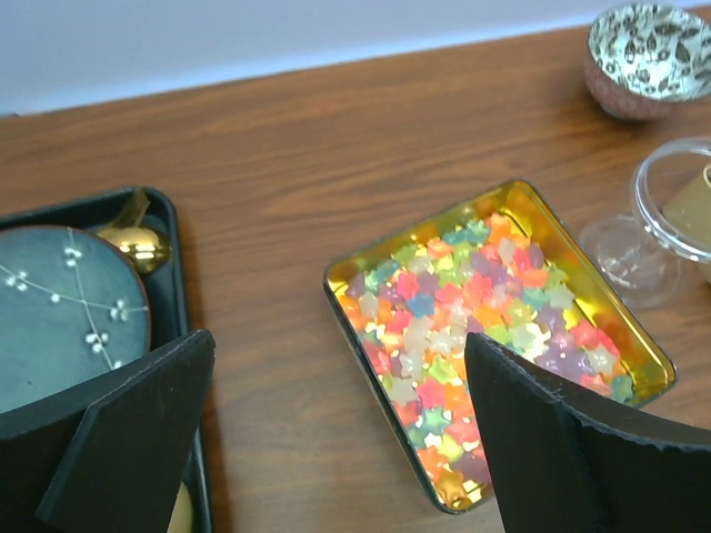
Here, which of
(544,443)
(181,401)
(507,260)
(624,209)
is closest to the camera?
(544,443)

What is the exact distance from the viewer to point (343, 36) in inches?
17.00

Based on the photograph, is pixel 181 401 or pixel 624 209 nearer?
pixel 181 401

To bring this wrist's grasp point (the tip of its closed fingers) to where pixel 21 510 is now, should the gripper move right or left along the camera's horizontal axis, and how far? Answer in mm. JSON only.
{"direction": "left", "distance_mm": 42}

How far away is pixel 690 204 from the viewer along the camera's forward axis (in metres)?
0.34

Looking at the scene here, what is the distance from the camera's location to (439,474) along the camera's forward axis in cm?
28.1

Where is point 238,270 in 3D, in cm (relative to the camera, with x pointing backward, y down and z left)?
(-35.5, 0.0, 10.2)

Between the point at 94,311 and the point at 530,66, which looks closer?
the point at 94,311

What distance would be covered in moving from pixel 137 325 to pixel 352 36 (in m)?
0.34

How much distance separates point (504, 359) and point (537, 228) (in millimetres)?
246

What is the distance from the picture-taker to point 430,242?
34.5 cm

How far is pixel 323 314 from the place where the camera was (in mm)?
337

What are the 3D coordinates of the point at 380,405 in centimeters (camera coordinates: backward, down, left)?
(-30.0, 9.4, -1.2)

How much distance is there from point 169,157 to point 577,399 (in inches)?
16.13

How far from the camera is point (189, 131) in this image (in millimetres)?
416

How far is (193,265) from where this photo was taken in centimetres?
35.8

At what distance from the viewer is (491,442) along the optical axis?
0.12m

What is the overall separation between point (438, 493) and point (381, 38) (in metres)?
0.42

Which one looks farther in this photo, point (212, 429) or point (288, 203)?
point (288, 203)

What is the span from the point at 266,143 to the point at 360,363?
23.1 cm

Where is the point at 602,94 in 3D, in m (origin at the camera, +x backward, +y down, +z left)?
(-0.373, -0.153, -0.209)

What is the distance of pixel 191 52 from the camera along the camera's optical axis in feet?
1.38

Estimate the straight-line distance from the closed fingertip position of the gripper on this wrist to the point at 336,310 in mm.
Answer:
148

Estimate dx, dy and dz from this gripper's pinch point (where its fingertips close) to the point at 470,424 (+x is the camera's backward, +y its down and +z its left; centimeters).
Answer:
(-14.3, 8.0, -8.1)

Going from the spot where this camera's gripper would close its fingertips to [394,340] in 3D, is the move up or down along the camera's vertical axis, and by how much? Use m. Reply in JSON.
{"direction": "down", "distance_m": 0.026}

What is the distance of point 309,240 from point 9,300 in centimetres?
23.6

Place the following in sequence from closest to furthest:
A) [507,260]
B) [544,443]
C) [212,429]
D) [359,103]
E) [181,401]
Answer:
[544,443]
[181,401]
[212,429]
[507,260]
[359,103]
